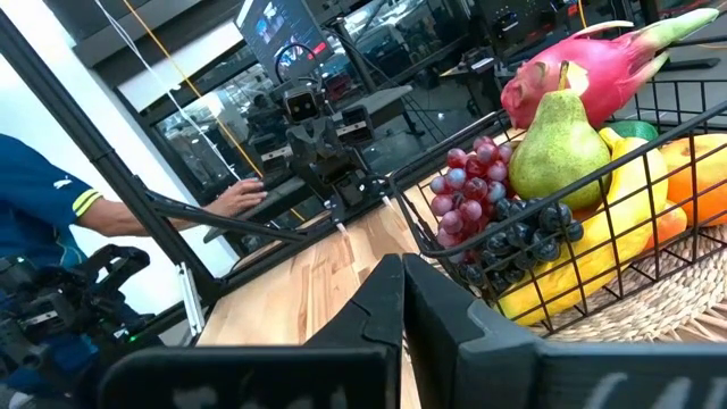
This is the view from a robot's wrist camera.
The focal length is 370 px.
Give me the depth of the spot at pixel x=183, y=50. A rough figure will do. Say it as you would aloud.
three hundred thirty-four centimetres
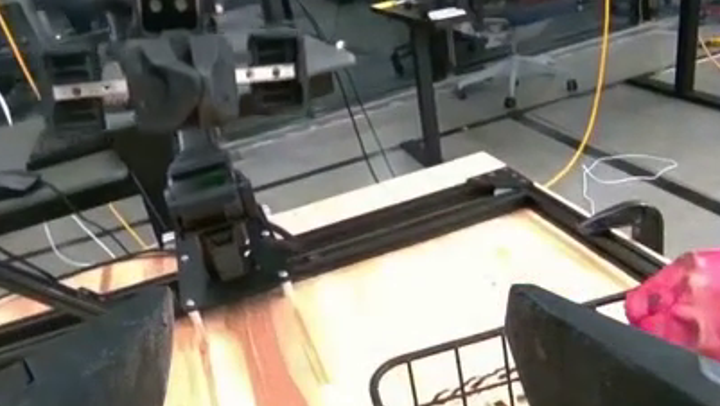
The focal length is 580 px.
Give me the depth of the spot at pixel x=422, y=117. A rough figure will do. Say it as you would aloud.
two hundred ninety-three centimetres
